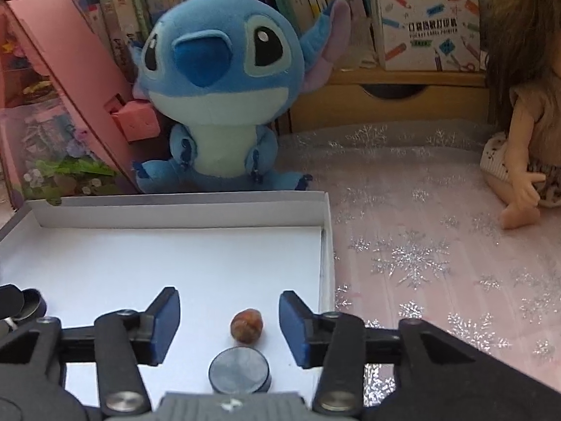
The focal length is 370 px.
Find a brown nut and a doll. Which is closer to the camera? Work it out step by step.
Brown nut: pixel (246, 326), depth ≈ 20.3 cm
Doll: pixel (544, 165), depth ≈ 24.9 cm
Comparison: 20.3 < 24.9
Closer: brown nut
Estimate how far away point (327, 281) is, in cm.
22.1
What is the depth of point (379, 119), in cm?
36.0
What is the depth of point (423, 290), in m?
0.215
